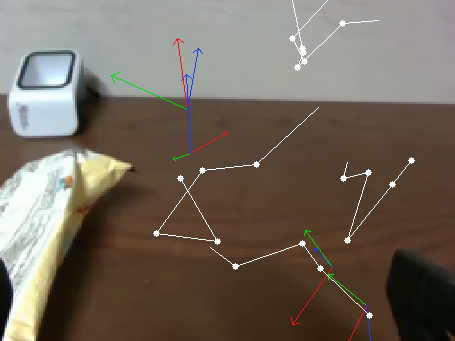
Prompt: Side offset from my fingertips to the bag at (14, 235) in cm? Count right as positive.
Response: -13.3

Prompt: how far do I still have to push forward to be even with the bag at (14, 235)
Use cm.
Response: 14.9

